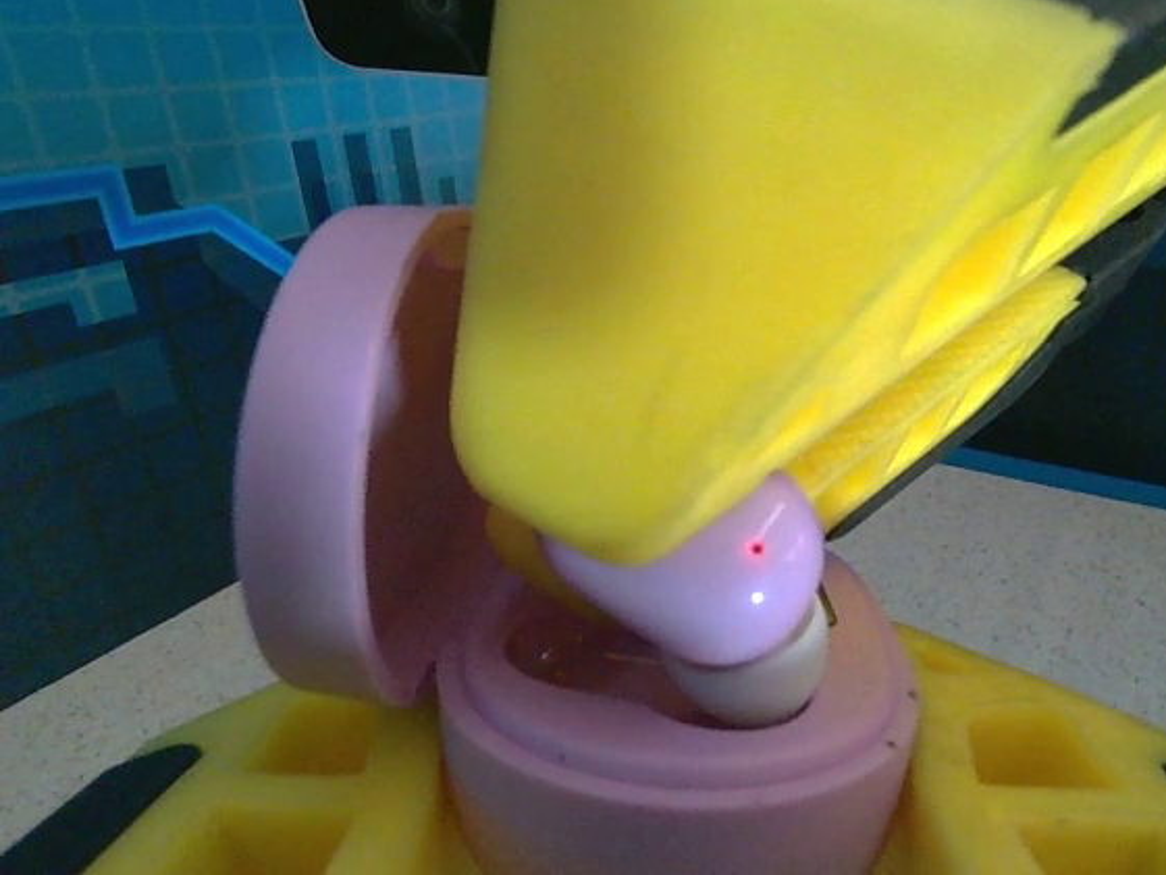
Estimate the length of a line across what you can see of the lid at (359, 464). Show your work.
True span ≈ 3.3 cm
Edges: (334, 217), (384, 701)
Span in the image = √((384 - 334)² + (701 - 217)²) = 487 px
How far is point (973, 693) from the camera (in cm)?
6.6
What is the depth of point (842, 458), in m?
0.065
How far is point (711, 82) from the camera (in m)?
0.040
